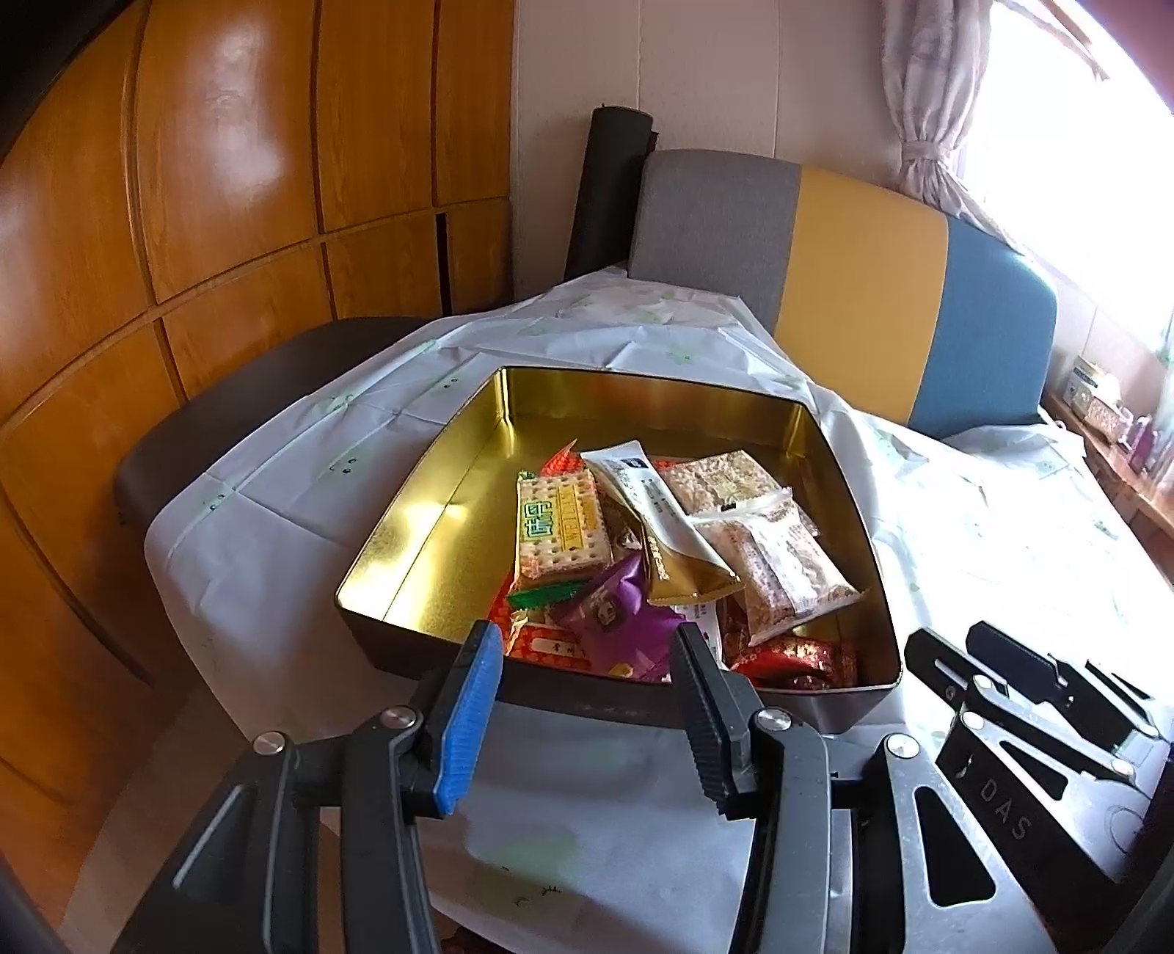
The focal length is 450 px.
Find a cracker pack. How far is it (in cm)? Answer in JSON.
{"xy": [562, 525], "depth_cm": 25.1}
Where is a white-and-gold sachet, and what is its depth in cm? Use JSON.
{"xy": [661, 522], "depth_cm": 23.7}
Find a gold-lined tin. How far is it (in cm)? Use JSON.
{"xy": [441, 529], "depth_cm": 29.8}
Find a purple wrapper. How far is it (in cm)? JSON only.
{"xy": [624, 613], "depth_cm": 18.8}
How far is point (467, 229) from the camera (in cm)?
107.2
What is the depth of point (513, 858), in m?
0.150
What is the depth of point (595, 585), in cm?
20.9
